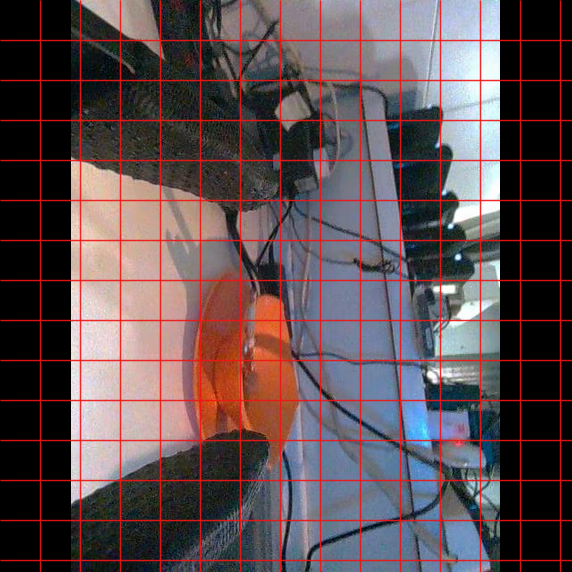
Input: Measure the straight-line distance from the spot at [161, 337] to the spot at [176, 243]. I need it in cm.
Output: 10.3 cm
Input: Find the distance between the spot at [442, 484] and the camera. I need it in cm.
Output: 50.0 cm
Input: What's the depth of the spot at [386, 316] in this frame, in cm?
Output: 57.9 cm
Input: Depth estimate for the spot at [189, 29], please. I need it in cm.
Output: 41.0 cm
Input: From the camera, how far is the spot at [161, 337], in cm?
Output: 33.8 cm
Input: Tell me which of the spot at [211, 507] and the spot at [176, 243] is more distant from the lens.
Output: the spot at [176, 243]
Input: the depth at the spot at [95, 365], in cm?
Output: 26.0 cm
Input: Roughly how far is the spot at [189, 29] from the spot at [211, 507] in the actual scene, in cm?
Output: 49.0 cm
